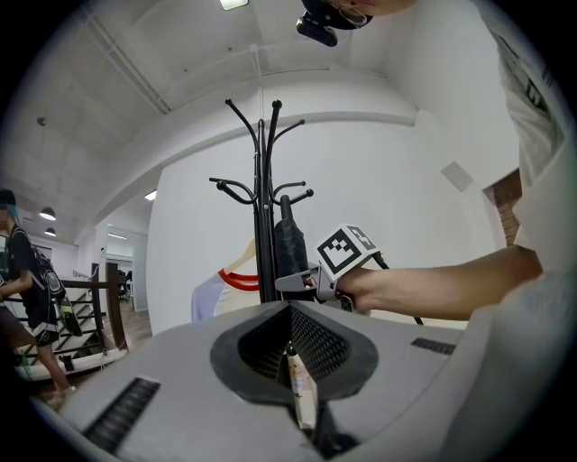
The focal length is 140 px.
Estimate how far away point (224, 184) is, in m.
0.275
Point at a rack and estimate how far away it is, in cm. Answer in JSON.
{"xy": [264, 180], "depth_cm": 35.7}
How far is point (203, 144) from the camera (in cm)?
92.1
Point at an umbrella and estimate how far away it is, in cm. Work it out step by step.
Position in the image: (289, 243)
Endpoints: (274, 237), (303, 234)
Apparent span = sqrt((303 - 274)^2 + (237 - 234)^2) = 29 px
Actual span ≈ 6.6 cm
Depth = focal length * actual span / apparent span = 140 * 6.6 / 29 = 31.9 cm
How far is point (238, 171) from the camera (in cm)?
81.5
